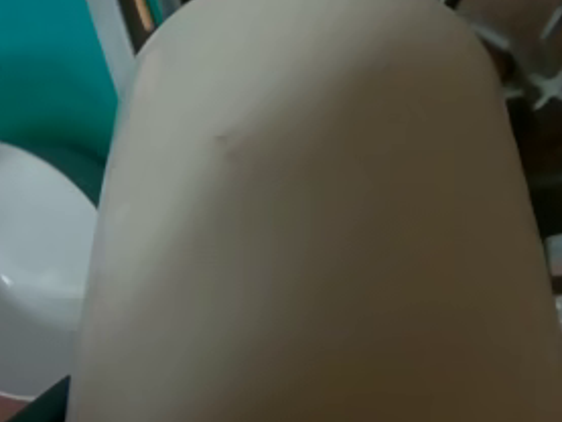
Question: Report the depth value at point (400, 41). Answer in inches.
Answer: Point (400, 41) sits about 3.5 inches away.

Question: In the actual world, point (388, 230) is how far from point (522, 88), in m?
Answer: roughly 0.190 metres

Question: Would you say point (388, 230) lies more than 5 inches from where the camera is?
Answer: no

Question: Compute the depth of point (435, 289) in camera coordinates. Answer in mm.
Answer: Roughly 70 millimetres from the viewpoint.

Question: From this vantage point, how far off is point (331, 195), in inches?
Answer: The depth is 2.9 inches.

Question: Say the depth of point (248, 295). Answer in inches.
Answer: The depth is 2.7 inches.

